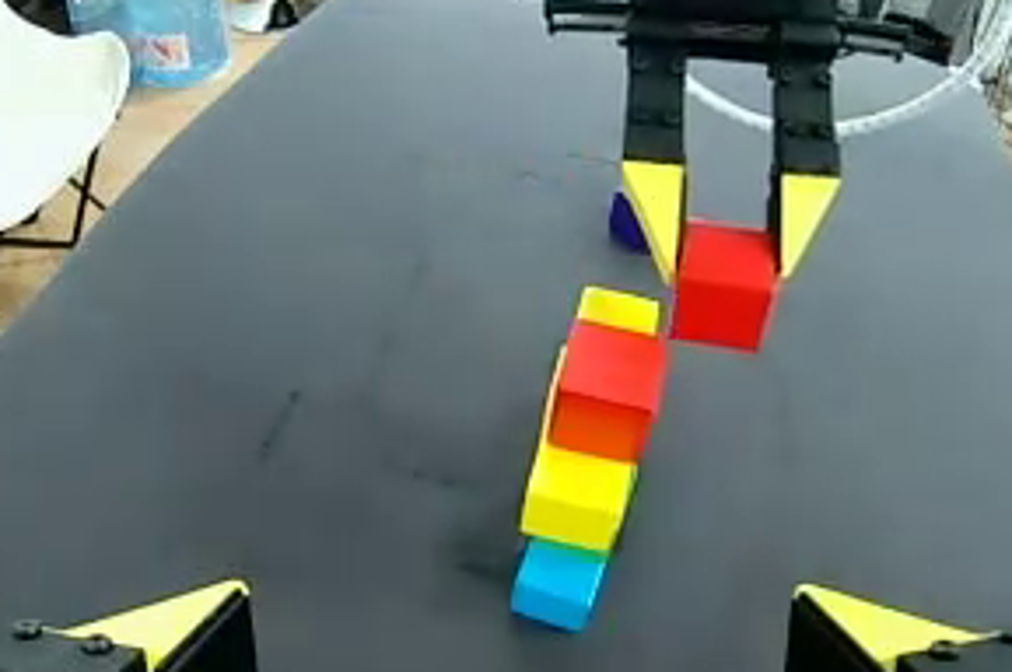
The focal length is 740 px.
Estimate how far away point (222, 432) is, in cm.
32.8
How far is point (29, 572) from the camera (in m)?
0.26
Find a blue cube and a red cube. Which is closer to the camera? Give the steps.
Blue cube: at (558, 582), depth: about 26.4 cm
Red cube: at (730, 267), depth: about 22.8 cm
Compare the depths: 22.8 < 26.4
Closer to the camera: red cube
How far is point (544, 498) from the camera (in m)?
0.23
